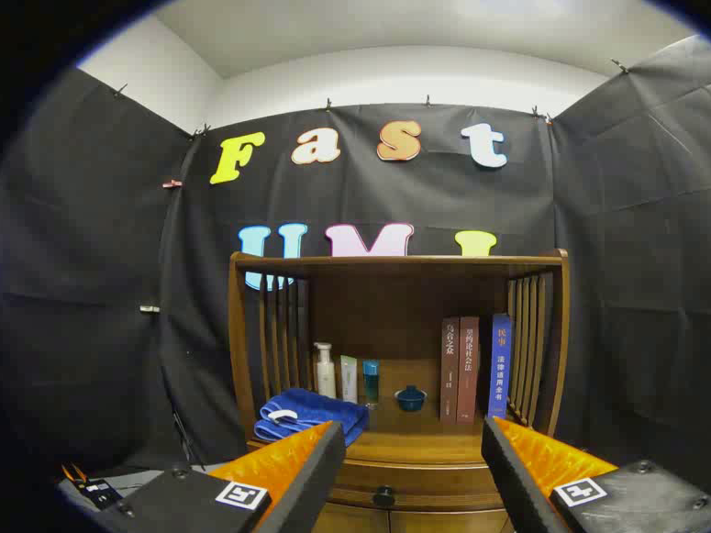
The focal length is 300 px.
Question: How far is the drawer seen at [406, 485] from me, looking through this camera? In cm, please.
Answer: 37 centimetres

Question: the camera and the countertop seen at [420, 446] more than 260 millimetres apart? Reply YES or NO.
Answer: YES

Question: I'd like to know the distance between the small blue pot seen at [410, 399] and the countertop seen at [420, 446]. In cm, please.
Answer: 16 centimetres

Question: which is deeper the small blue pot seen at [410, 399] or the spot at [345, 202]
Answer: the spot at [345, 202]

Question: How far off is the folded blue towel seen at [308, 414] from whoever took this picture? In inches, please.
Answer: 20 inches

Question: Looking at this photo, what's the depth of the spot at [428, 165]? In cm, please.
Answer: 119 centimetres

